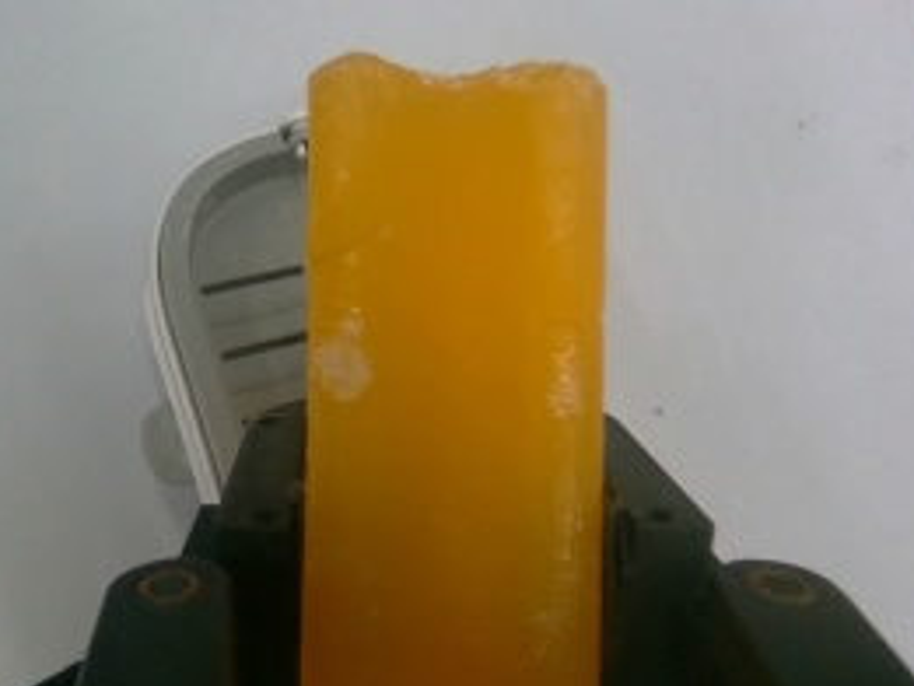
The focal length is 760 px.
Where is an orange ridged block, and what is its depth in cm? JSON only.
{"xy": [453, 162], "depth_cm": 7.2}
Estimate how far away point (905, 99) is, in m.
0.232
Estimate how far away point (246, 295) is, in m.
0.176
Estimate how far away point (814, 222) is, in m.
0.228
